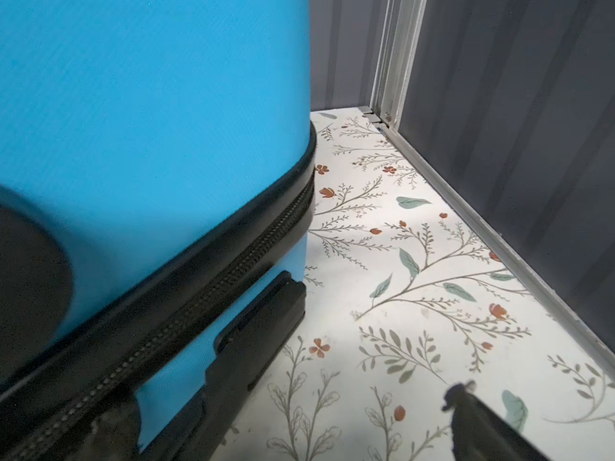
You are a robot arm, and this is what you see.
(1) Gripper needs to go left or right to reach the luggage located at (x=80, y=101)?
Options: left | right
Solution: left
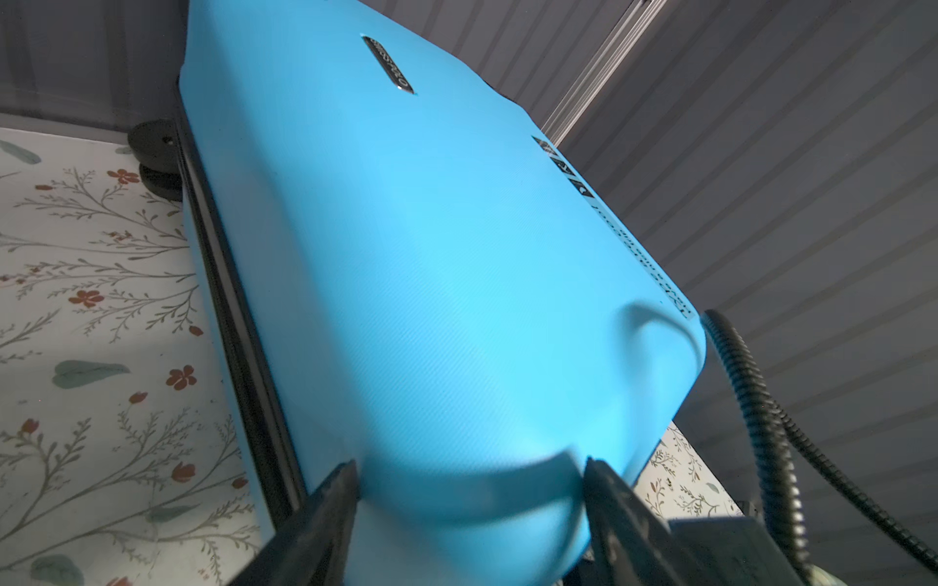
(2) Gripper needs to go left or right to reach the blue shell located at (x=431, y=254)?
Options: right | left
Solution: left
